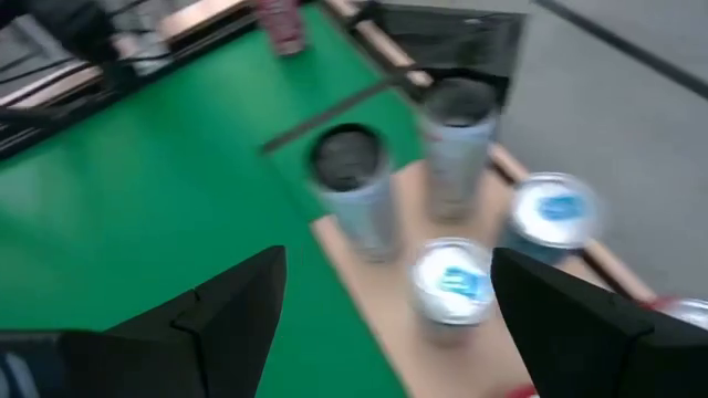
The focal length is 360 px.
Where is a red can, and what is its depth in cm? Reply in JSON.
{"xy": [285, 42], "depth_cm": 58.6}
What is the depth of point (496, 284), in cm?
10.5
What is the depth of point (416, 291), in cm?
21.5
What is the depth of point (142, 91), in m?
0.655
